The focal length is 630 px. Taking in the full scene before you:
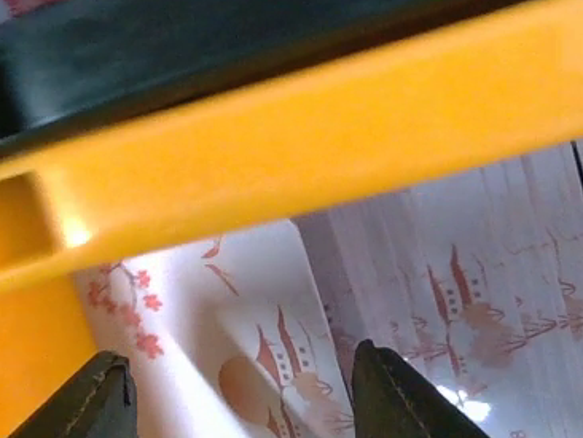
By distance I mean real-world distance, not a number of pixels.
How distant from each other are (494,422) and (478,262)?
1.27 inches

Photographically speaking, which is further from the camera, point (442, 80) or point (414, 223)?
point (414, 223)

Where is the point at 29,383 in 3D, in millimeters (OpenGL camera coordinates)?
(-44, -28, -104)

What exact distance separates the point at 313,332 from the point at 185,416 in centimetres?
3.3

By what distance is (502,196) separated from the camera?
0.382ft

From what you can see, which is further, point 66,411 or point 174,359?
point 174,359

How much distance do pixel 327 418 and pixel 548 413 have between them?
0.138 ft

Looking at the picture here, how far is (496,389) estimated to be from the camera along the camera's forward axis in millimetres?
125

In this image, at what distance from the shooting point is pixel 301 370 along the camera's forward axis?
4.97 inches

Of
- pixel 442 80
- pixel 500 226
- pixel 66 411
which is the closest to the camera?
pixel 442 80

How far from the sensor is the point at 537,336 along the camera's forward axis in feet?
0.400

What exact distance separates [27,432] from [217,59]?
0.159 ft

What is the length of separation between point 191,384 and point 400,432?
0.197 ft

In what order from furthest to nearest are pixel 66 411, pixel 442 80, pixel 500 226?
pixel 500 226
pixel 66 411
pixel 442 80

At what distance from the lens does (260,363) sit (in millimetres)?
127

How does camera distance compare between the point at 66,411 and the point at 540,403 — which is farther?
the point at 540,403

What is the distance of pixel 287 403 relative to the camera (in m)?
0.128

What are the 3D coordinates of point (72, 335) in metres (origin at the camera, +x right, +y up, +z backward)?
(-0.042, -0.022, -0.120)

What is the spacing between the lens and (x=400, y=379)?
0.084 metres

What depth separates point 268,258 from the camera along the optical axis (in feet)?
0.399

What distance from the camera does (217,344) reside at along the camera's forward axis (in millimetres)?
126

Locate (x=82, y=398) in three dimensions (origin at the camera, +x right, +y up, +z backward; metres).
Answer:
(-0.026, -0.022, -0.077)

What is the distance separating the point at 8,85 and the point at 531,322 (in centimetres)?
10.5
